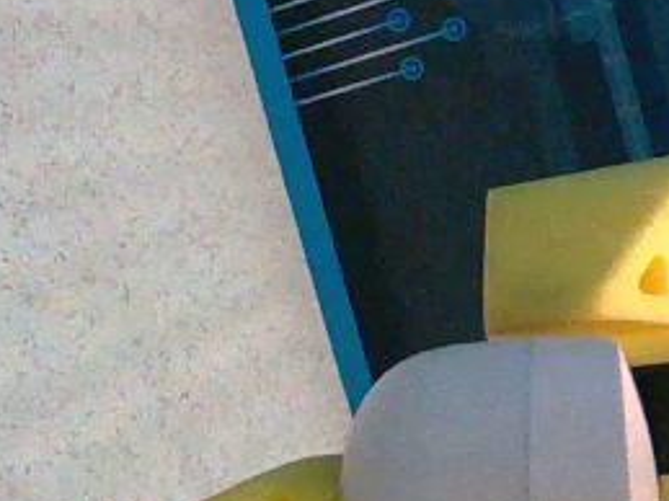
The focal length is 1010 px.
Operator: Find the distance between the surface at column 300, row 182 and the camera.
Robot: 763 mm.
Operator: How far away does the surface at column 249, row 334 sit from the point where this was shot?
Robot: 620 mm.
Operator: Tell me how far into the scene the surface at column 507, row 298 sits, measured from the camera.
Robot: 117 mm.
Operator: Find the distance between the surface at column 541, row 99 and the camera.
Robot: 697 mm.
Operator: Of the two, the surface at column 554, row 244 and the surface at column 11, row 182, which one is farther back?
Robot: The surface at column 11, row 182.
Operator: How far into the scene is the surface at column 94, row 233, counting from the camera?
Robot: 515 mm.
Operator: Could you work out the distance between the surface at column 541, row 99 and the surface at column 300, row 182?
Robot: 190 mm.
